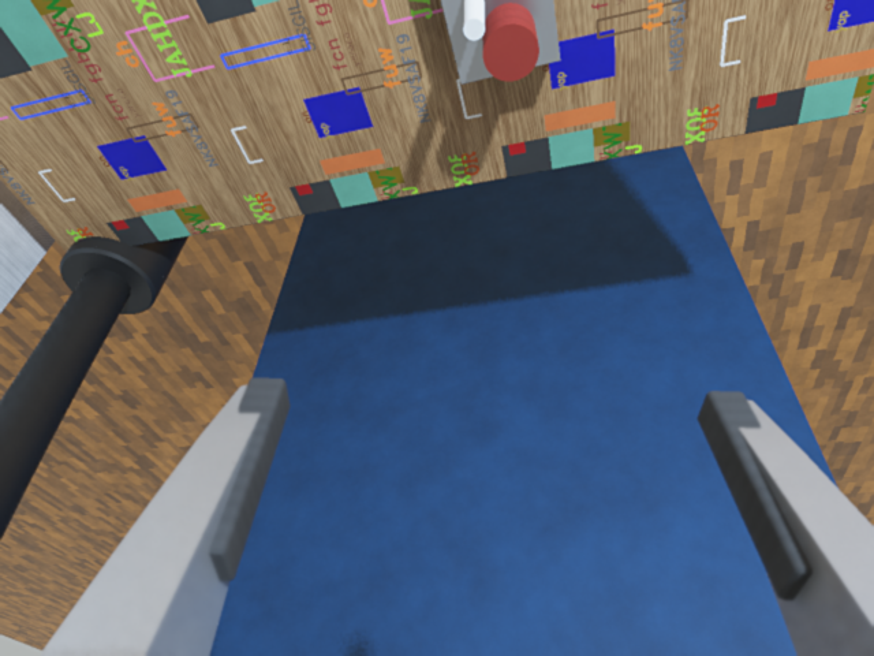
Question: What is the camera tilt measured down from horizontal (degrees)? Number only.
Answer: 43

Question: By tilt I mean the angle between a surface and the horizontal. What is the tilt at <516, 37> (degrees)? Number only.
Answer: 0

